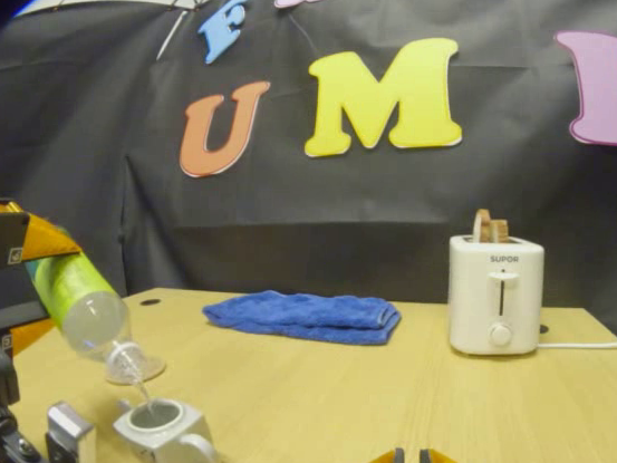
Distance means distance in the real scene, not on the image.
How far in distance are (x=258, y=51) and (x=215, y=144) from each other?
1.086 feet

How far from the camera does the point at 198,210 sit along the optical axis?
97.9cm

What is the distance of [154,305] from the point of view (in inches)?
32.51

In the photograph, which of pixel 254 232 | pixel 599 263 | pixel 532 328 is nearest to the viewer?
pixel 532 328

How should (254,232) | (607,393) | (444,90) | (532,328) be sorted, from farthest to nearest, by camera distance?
1. (254,232)
2. (444,90)
3. (532,328)
4. (607,393)

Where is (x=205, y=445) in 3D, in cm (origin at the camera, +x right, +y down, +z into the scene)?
(-8.3, 15.3, 19.4)

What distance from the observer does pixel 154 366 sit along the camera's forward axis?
1.449 feet

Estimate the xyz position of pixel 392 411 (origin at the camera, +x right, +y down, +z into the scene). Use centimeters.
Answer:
(7.3, 19.8, 29.8)

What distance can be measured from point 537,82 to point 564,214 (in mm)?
308

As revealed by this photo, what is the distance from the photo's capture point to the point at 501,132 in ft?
1.893

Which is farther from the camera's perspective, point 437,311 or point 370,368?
point 437,311

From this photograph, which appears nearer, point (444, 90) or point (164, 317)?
point (444, 90)

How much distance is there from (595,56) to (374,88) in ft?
1.542

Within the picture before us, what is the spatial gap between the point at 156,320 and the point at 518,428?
0.686 meters

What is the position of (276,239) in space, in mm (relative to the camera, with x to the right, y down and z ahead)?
(-77, 19, 843)

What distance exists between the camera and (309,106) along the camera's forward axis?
0.813 metres

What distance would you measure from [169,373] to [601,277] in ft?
2.460

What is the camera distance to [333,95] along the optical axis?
2.577 ft

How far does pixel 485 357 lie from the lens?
0.397 m

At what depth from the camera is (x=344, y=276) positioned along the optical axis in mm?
767

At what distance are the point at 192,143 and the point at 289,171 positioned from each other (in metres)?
0.391

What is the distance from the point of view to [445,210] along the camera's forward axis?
64.3 centimetres

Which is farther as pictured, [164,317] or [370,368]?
[164,317]
